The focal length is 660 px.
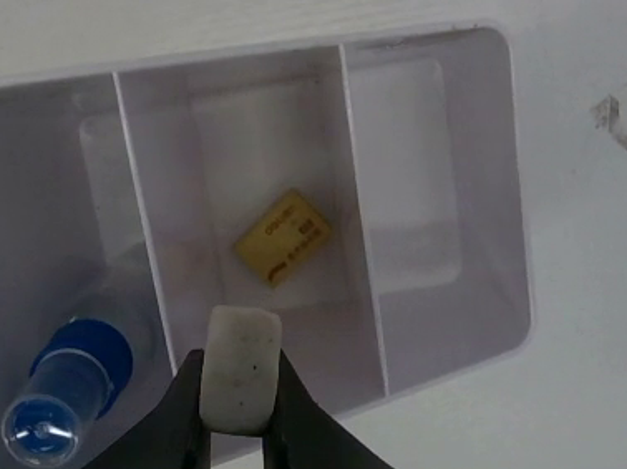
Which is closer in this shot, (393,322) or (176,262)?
(176,262)

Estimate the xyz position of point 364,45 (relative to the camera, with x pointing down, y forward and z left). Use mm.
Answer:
(-48, 170, -12)

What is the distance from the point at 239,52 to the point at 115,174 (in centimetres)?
11.8

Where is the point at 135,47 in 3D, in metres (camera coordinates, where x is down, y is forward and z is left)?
(-0.071, 0.243, 0.067)

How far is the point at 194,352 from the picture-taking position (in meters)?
0.14

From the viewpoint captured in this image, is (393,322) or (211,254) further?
(211,254)

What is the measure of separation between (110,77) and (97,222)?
0.12 meters

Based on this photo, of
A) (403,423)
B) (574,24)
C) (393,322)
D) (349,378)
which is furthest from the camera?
(403,423)

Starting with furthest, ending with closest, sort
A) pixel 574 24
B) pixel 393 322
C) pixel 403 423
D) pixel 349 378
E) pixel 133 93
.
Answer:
pixel 403 423, pixel 574 24, pixel 393 322, pixel 349 378, pixel 133 93

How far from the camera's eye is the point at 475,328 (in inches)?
8.30

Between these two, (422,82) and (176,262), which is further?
(422,82)

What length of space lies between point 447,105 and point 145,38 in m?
0.12

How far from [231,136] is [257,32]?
4.0 cm

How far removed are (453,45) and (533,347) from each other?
133 mm

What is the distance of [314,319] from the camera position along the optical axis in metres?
0.25

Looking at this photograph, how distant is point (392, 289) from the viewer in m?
0.26

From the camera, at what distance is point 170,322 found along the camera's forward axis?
5.72 inches

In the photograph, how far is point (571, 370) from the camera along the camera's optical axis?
27.6cm

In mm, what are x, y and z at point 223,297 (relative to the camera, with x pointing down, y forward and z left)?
(25, 255, 36)

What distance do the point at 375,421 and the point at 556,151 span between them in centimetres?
12.9

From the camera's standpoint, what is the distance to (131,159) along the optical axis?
0.453 feet

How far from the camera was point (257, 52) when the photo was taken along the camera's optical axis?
150mm

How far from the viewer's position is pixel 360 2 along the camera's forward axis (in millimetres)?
246
